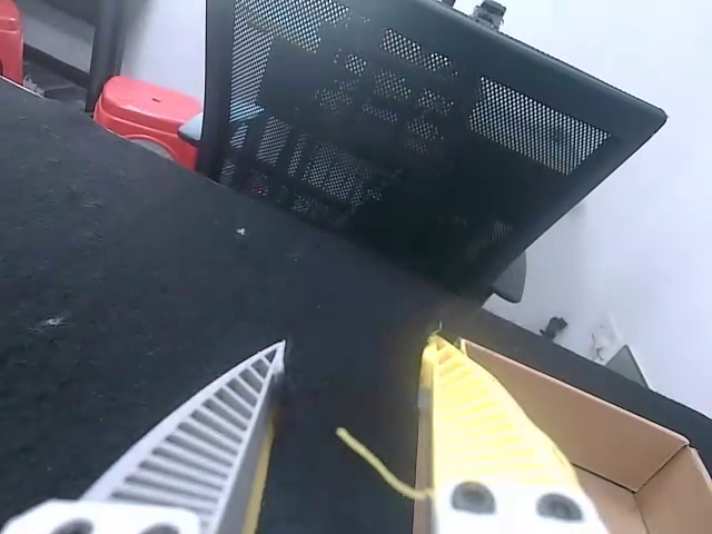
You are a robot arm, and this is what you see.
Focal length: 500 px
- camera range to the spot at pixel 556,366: 414 millimetres
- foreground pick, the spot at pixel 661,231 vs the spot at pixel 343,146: the spot at pixel 343,146
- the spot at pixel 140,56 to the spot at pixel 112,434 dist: 1947 millimetres
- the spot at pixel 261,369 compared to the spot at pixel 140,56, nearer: the spot at pixel 261,369
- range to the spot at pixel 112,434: 226 millimetres
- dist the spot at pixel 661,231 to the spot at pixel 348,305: 1100 millimetres
